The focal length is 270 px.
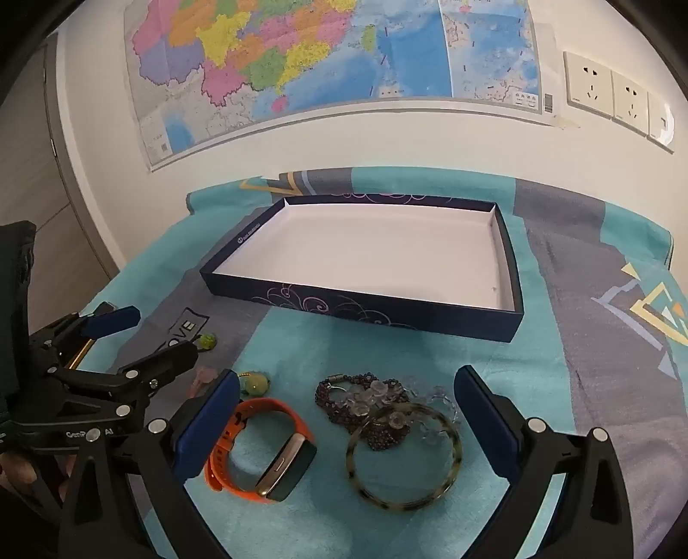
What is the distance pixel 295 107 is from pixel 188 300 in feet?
1.127

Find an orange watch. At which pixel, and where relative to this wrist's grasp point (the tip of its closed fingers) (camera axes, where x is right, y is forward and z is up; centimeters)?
(267, 405), offset (-5.2, 2.5, -3.3)

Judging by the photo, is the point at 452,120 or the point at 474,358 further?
the point at 452,120

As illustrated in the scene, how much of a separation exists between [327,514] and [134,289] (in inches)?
15.79

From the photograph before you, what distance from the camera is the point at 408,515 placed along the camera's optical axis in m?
0.099

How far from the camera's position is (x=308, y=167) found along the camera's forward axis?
16.56 inches

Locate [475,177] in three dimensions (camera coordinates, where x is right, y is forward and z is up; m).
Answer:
(0.188, 0.321, 0.173)

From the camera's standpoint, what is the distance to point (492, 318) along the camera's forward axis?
156 mm

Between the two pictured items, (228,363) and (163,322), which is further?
(163,322)

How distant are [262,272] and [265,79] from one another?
351 mm

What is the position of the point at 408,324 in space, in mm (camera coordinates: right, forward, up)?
(46, 189, -20)

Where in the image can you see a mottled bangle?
(351,462)

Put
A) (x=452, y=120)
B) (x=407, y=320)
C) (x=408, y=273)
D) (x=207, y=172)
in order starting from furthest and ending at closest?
1. (x=207, y=172)
2. (x=452, y=120)
3. (x=408, y=273)
4. (x=407, y=320)

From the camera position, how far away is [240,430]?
0.493ft

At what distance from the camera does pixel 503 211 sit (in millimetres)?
323

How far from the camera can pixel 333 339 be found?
19.9cm

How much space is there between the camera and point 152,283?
0.315 m

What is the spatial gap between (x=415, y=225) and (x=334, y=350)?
0.191 m

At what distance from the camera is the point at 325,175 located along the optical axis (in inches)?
15.91
